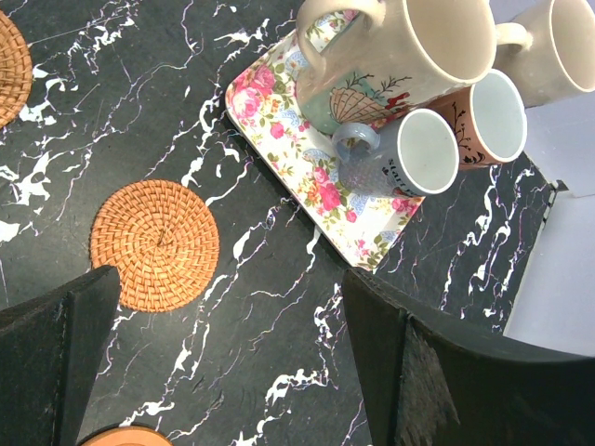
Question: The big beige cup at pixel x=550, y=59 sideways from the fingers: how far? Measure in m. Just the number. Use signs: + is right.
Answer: +0.262

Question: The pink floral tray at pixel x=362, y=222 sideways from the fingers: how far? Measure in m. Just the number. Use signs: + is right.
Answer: +0.121

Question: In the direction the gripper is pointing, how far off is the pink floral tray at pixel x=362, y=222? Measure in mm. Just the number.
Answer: 173

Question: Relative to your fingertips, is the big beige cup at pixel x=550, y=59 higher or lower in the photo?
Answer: higher

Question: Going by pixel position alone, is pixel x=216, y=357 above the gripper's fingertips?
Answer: no

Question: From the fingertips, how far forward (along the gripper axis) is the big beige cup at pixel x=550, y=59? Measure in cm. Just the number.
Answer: 23.3

